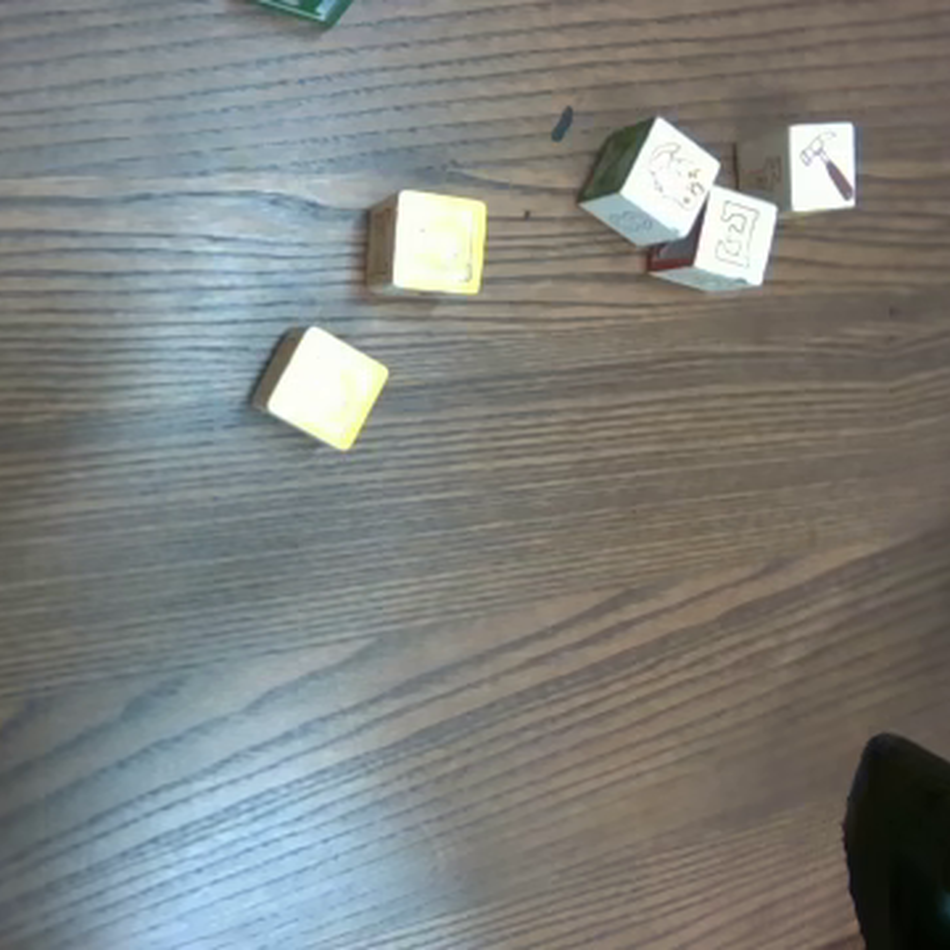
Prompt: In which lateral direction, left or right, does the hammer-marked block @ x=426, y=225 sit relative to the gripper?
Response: right

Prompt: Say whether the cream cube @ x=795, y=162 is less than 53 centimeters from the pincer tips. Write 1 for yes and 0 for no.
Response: 1

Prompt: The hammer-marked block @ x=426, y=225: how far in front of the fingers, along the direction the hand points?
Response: 20.3 centimeters

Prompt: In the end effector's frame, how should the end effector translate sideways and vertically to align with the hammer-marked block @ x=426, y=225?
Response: 1.3 centimeters to the right and 2.5 centimeters up

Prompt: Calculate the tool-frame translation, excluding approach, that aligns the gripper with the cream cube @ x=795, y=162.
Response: 14.8 centimeters to the right and 3.9 centimeters up

